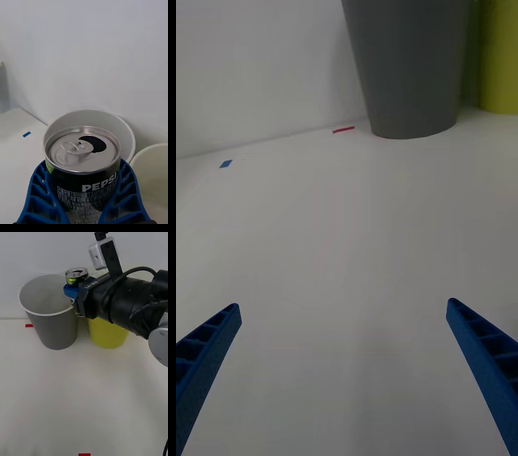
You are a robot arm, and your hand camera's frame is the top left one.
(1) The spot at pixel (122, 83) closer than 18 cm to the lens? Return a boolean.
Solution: false
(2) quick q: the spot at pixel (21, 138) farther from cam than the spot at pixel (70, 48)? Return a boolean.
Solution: true
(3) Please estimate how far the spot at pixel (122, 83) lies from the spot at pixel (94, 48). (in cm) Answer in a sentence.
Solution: Measured in 3D, the distance from the spot at pixel (122, 83) to the spot at pixel (94, 48) is 10.4 cm.
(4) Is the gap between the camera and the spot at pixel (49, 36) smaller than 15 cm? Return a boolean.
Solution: false
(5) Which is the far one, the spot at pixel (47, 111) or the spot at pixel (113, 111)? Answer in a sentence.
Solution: For the spot at pixel (47, 111) versus the spot at pixel (113, 111), the deeper object is the spot at pixel (47, 111).
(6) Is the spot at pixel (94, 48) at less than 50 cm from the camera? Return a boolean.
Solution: true
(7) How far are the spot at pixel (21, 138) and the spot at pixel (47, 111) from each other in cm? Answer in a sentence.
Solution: The spot at pixel (21, 138) and the spot at pixel (47, 111) are 15.9 cm apart.
